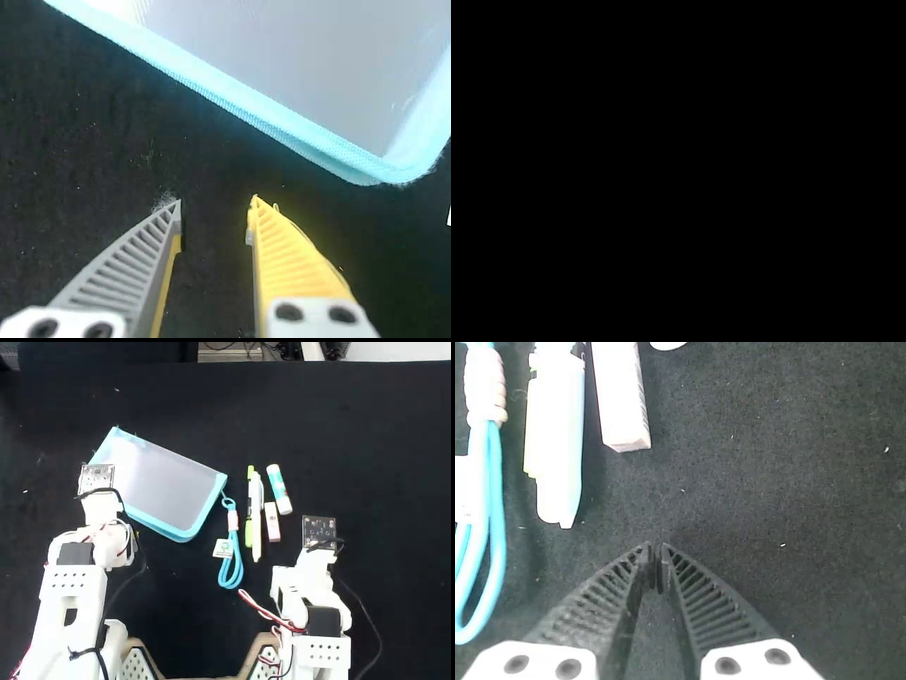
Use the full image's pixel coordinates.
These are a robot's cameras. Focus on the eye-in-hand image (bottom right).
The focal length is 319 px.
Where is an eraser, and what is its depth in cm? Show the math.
Position in the image: (621, 395)
Edge pixels: (597, 398), (644, 392)
Span in pixels = sqrt((644 - 597)^2 + (398 - 392)^2) = 47 px
True span ≈ 2.0 cm
Distance = focal length * true span / span in pixels = 319 * 2.0 / 47 = 13.6 cm
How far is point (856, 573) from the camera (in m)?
0.135
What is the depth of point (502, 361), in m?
0.156
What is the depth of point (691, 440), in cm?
14.2
